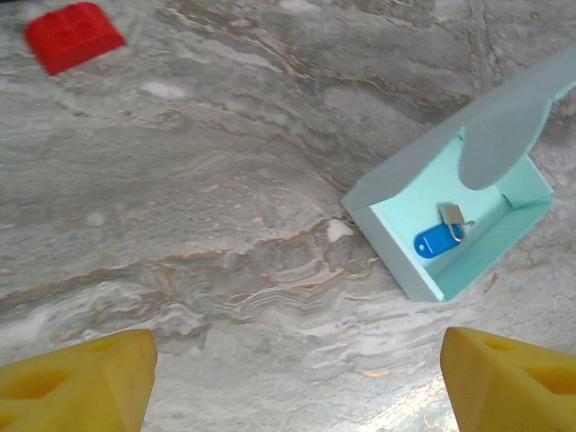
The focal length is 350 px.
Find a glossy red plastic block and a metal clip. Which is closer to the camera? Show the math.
Glossy red plastic block: pixel (73, 35), depth ≈ 25.6 cm
Metal clip: pixel (451, 213), depth ≈ 31.3 cm
Compare the depths: 25.6 < 31.3
Closer to the camera: glossy red plastic block
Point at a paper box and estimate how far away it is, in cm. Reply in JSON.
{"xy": [471, 164], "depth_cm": 15.2}
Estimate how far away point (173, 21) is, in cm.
29.9
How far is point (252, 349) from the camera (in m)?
0.250
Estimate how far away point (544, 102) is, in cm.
13.5
